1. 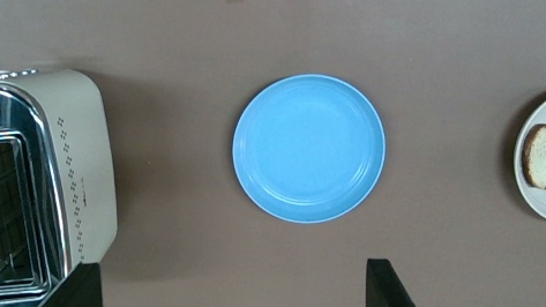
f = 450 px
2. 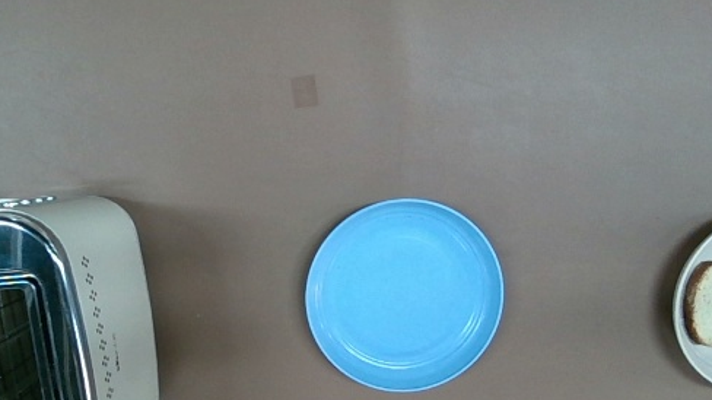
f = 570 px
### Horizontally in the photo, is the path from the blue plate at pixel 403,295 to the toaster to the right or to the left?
left

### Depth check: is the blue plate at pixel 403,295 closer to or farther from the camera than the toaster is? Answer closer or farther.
farther

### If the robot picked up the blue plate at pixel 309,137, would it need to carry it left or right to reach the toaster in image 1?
left

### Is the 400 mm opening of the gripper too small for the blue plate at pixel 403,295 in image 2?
no

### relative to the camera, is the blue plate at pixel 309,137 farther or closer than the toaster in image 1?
farther

